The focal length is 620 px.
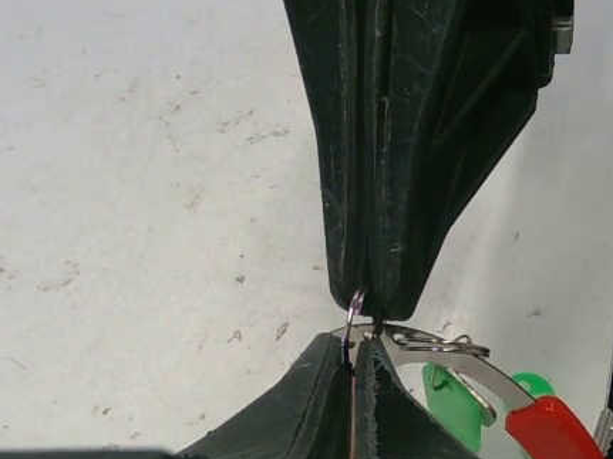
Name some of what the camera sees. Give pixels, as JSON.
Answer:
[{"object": "large silvery coiled-metal keyring", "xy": [444, 346]}]

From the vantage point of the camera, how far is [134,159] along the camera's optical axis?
43.5cm

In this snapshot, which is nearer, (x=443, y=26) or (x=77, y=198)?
(x=443, y=26)

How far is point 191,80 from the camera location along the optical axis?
1.605ft

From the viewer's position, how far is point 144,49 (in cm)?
53.9

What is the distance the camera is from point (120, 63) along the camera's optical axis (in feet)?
1.738

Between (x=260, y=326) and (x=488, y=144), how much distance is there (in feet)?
0.605

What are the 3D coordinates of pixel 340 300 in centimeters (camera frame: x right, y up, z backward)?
(0.8, -1.7, -14.3)

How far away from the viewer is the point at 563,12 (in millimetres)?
166

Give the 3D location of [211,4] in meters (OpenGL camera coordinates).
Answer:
(-0.081, 0.196, -0.568)

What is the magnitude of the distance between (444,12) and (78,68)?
47.5cm

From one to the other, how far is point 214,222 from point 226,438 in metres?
0.297

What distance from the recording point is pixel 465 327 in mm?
288

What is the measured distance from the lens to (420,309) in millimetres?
301

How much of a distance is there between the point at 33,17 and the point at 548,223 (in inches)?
20.71

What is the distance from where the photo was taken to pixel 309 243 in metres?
0.347

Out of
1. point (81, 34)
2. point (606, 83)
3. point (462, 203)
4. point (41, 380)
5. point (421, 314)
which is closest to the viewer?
point (462, 203)

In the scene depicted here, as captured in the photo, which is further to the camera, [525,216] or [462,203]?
[525,216]
